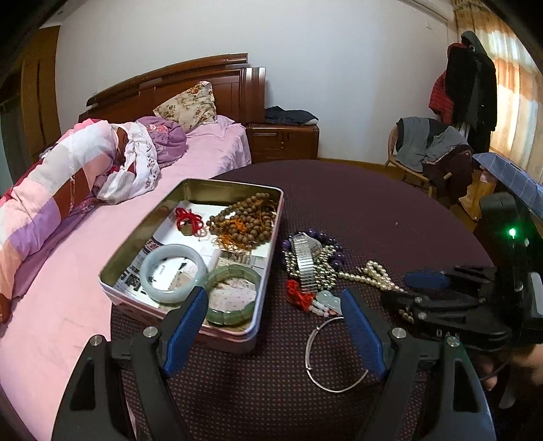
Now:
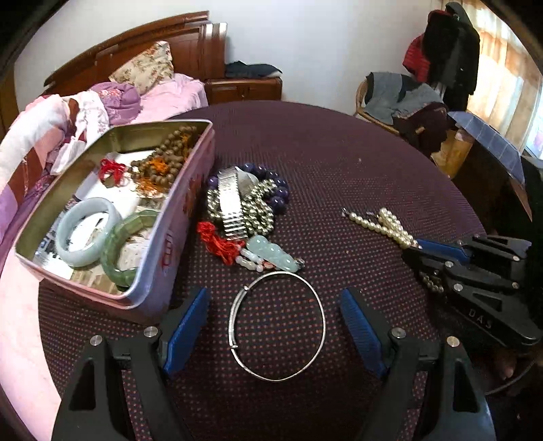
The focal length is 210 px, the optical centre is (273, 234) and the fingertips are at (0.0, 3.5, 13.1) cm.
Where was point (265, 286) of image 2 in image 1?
[329, 327]
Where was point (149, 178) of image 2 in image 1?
[230, 235]
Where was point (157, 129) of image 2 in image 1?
[228, 188]
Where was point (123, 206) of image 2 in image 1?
[205, 256]
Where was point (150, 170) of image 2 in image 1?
[230, 227]
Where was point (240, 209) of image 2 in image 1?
[313, 270]
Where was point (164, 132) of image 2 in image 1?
[232, 191]
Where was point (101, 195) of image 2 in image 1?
[184, 243]
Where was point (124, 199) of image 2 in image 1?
[206, 250]
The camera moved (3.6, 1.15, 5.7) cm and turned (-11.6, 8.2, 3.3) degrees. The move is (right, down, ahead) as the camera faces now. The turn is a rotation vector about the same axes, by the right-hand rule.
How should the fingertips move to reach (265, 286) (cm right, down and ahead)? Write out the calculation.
Match in image 1: (329, 327)
Lens distortion: too large to triangulate
Estimated depth ≈ 14.1 cm
Right of the camera = (x - centre x) · depth / focal length = (265 - 273) · 14.1 / 210 = -0.5 cm
Down from the camera = (y - centre y) · depth / focal length = (286 - 234) · 14.1 / 210 = 3.5 cm
Offset = (right, down, depth) - fingertips = (-0.5, 3.5, 14.1) - (0.0, 3.5, 13.1) = (-0.5, 0.0, 1.0) cm
Between the fingers? maybe
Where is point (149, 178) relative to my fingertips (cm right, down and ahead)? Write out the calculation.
Match in image 1: (230, 235)
Lens distortion: too large to triangulate
Estimated depth ≈ 18.2 cm
Right of the camera ≈ -12.7 cm
Down from the camera ≈ -5.7 cm
Offset = (right, down, depth) - fingertips = (-12.7, -5.7, 18.2) - (0.0, 3.5, 13.1) = (-12.7, -9.2, 5.1) cm
Between the fingers? no
